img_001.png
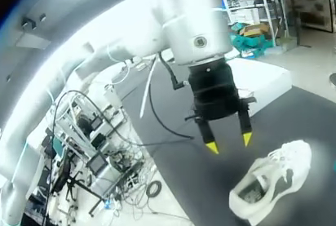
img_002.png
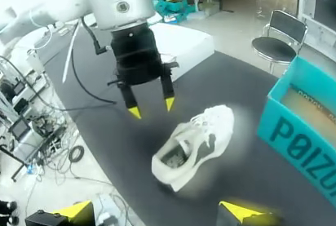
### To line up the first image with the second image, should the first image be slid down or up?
up

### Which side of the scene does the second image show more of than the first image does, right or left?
right

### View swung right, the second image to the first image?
no

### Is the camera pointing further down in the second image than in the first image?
yes

